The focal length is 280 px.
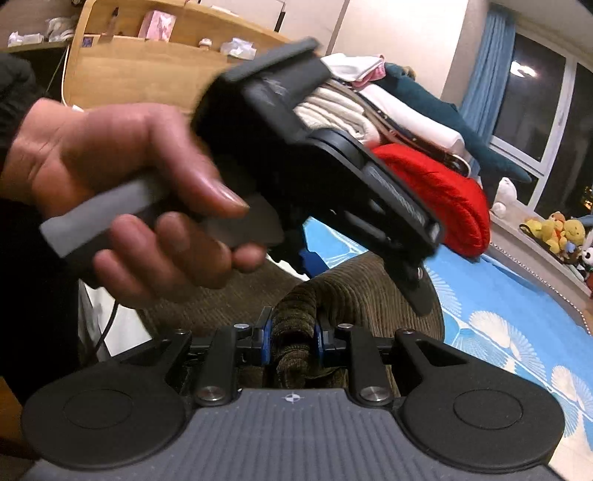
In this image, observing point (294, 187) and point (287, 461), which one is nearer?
point (287, 461)

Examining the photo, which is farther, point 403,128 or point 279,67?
point 403,128

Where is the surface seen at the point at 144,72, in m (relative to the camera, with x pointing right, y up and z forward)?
(-0.571, 0.679, 0.784)

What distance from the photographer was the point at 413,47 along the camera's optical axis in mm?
1173

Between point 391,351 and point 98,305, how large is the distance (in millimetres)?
347

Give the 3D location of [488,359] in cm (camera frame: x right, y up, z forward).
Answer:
(37.7, -21.1, 41.6)

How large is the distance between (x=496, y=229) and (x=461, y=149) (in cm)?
50.6

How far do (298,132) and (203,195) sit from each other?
50 millimetres

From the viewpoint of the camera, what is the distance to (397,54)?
1245 millimetres

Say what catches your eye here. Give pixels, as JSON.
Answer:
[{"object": "bunched pants", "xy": [297, 315]}]

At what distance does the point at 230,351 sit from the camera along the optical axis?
0.080 metres

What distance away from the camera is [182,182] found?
11.5 centimetres

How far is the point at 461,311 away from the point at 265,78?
0.621 metres

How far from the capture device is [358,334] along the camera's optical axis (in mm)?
95

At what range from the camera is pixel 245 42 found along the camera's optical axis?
1005 mm

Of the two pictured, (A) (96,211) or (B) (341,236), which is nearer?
(A) (96,211)

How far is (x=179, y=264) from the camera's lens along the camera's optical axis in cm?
13.3

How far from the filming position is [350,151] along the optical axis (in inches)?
4.37
